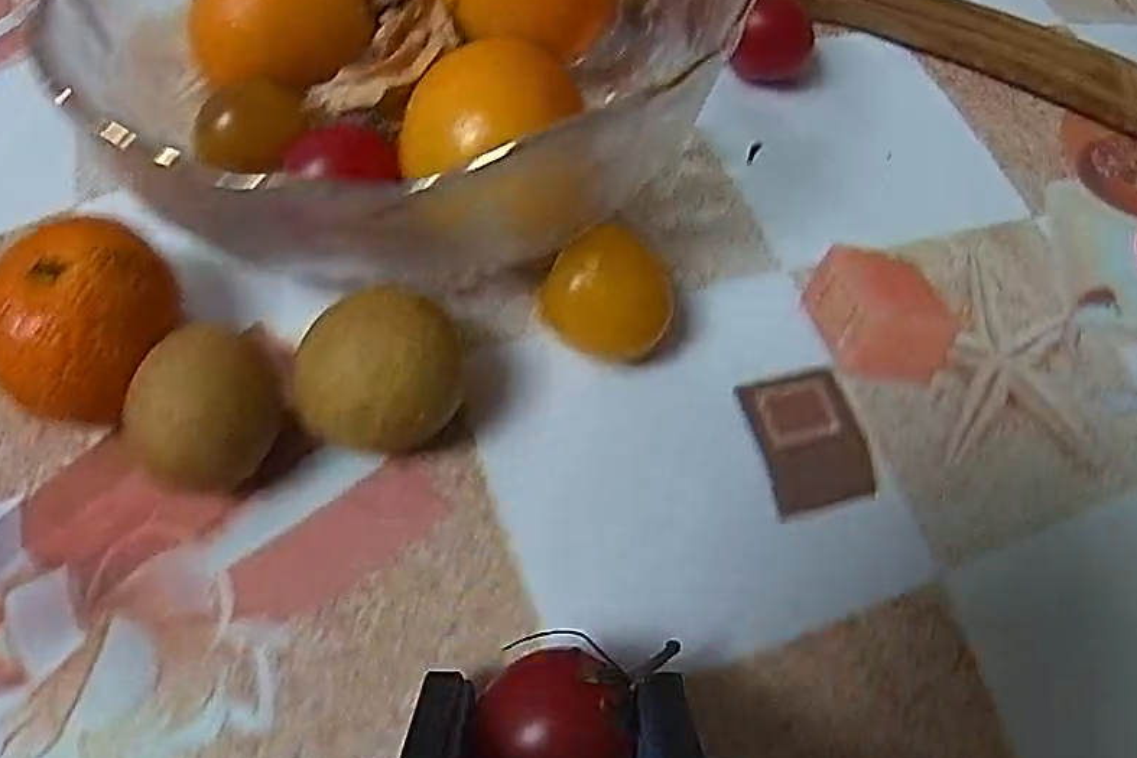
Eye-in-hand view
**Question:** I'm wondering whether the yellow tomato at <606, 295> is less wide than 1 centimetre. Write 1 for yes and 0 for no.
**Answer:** 0

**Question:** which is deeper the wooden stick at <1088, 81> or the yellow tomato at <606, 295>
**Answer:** The wooden stick

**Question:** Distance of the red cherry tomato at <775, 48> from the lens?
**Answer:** Approximately 0.172 metres

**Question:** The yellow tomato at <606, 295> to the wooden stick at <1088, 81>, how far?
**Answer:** Approximately 0.152 metres

